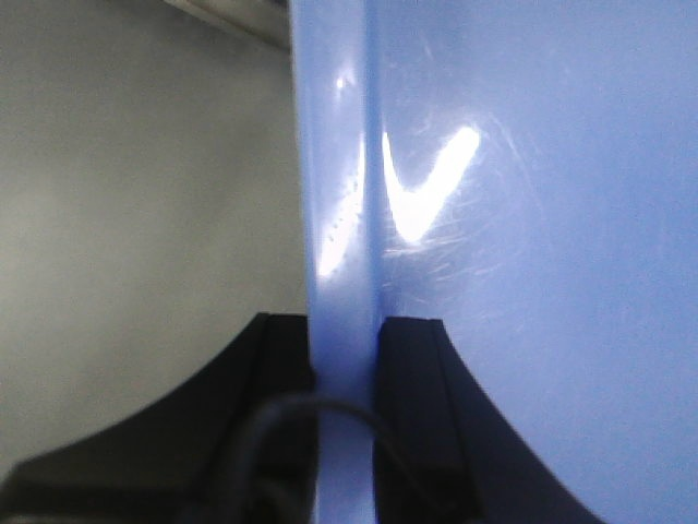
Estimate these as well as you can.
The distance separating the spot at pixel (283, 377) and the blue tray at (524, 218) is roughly 9.8 cm.
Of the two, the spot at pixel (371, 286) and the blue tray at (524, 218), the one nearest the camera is the spot at pixel (371, 286).
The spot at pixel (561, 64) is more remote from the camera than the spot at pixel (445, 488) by 8.4 cm.
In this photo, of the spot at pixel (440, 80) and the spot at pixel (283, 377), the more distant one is the spot at pixel (440, 80).
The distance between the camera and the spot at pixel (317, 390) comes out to 9.1 cm.
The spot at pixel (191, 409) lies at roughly 7.4 cm from the camera.
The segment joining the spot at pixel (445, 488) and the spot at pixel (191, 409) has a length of 3.5 cm.
